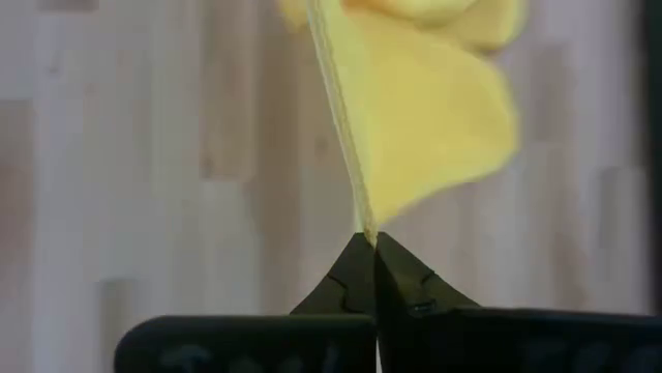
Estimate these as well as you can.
Comparing the surface at (x=393, y=269) with the surface at (x=501, y=293), the object at greater depth is the surface at (x=501, y=293).
The segment joining the surface at (x=501, y=293) and the surface at (x=447, y=231) has a length of 7.6 centimetres.
A string stretched from the surface at (x=222, y=230) to the surface at (x=69, y=222) would measure 12.4 centimetres.
A string stretched from the surface at (x=393, y=269) to the surface at (x=80, y=94) would measure 31.4 centimetres.
